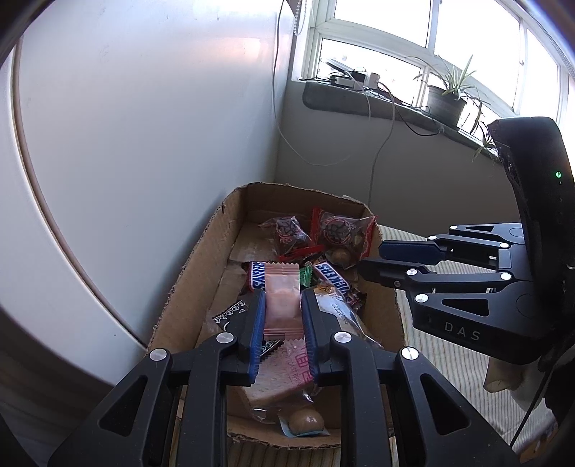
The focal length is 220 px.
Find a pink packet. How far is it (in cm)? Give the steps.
Pixel: (282, 291)
Edge pixels: (283, 339), (284, 263)
Apparent size = sqrt((284 - 283)^2 + (339 - 263)^2) = 76 px
Real size ≈ 4.6 cm
Distance = focal length * real size / apparent size = 220 * 4.6 / 76 = 13.3 cm
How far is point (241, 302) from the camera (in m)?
0.17
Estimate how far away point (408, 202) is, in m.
0.64
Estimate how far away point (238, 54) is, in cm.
18.0
